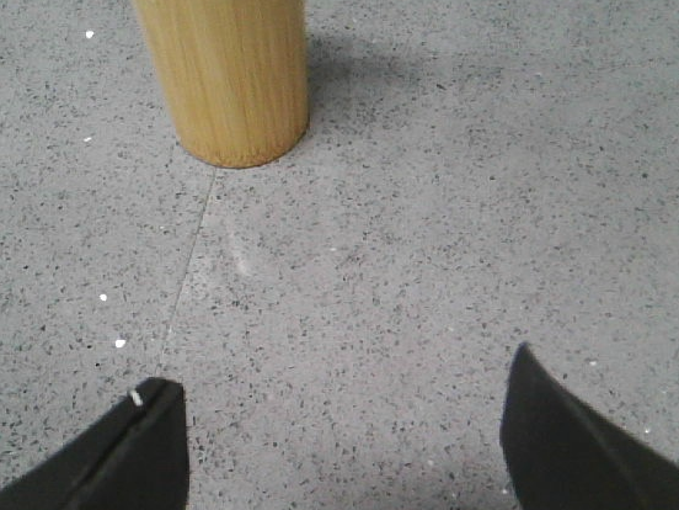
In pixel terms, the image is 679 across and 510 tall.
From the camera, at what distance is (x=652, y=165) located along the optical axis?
13.45 inches

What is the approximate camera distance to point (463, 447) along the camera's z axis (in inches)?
10.33

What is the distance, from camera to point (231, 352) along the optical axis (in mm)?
285

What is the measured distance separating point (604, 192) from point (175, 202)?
9.18 inches

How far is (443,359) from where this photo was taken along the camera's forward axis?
283mm

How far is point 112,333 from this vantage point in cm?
29.0

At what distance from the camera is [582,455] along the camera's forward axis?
0.084 m

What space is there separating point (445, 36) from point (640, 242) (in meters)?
0.181

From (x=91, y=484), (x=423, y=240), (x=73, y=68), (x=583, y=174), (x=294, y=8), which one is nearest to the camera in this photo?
(x=91, y=484)

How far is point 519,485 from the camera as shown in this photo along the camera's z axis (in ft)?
0.353

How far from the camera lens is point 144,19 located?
27.1 cm

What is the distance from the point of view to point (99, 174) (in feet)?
1.114

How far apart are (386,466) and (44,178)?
24.1 centimetres

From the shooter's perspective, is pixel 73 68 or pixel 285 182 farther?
pixel 73 68

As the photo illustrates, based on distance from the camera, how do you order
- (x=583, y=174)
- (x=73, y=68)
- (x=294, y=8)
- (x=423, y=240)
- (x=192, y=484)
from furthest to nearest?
(x=73, y=68), (x=583, y=174), (x=423, y=240), (x=294, y=8), (x=192, y=484)

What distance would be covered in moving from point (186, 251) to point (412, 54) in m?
0.195

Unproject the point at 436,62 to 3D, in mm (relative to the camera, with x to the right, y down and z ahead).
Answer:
(61, -122, 386)

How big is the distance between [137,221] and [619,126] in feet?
0.915

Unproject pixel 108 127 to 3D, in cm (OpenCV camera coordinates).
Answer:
(-13.7, -7.5, 35.8)

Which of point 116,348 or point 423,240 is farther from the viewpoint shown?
point 423,240

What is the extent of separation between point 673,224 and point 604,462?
282 millimetres

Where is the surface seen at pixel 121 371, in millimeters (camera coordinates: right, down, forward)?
(-101, 54, 280)

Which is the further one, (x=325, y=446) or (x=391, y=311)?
(x=391, y=311)
